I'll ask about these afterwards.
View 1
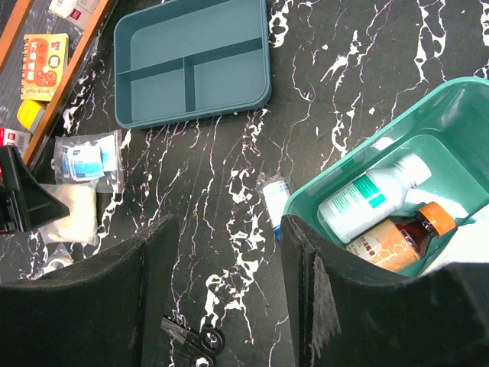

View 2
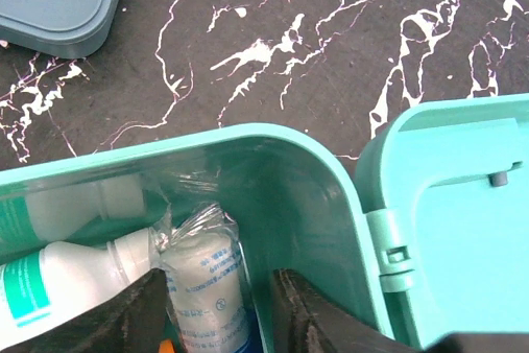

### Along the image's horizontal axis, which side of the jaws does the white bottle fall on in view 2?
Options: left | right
left

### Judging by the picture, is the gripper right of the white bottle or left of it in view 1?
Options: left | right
left

